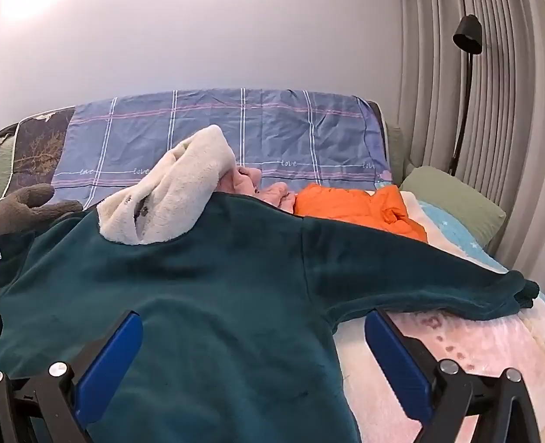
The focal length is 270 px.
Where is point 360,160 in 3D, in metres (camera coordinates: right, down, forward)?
(0.401, -0.279, 1.156)

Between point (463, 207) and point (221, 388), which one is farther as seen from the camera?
point (463, 207)

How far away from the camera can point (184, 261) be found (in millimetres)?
386

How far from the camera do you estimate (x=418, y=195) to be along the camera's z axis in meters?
1.071

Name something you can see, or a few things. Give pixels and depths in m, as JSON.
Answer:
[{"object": "bed", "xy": [390, 416], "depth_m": 0.193}]

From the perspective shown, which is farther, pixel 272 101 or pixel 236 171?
pixel 272 101

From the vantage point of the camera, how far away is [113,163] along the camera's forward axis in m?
0.989

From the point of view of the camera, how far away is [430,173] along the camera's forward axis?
1.101m

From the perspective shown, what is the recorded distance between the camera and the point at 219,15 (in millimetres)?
1060

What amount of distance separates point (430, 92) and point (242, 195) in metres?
1.359

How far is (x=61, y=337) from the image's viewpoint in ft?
0.778

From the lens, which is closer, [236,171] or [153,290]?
[153,290]

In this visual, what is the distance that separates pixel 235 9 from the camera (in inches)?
41.80

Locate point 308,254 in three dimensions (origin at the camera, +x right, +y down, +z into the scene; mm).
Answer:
(52, 48, 383)

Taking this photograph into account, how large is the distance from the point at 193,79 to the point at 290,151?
62.2 cm

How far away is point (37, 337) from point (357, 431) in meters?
0.387

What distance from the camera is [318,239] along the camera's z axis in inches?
15.18

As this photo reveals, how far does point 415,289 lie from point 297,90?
1098 mm
